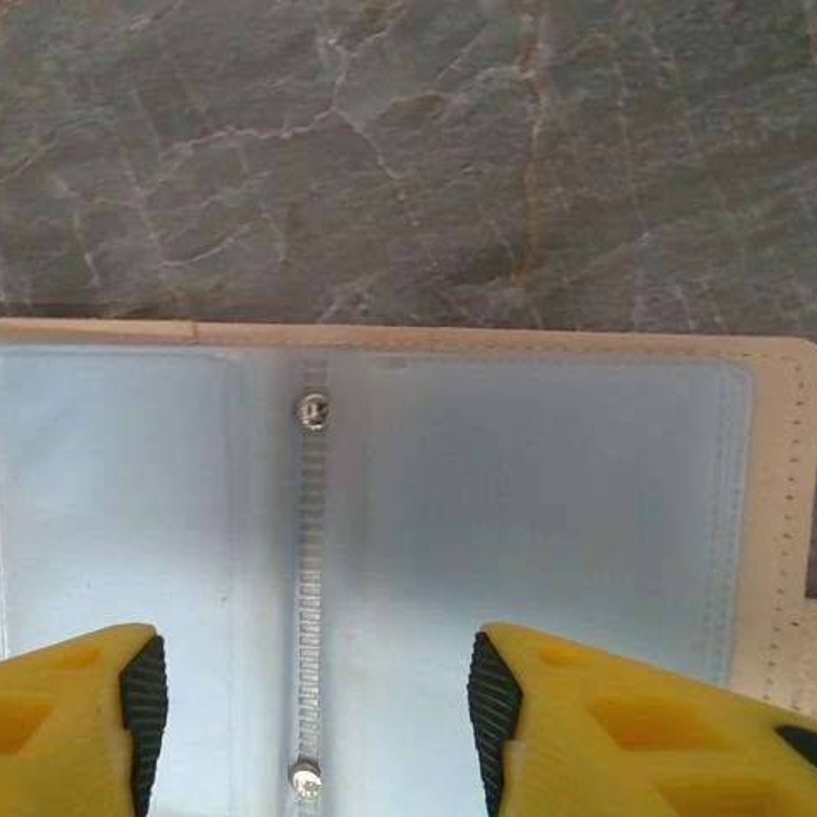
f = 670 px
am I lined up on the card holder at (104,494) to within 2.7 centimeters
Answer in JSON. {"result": false}
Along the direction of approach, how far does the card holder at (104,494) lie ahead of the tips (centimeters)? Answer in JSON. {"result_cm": 3.8}
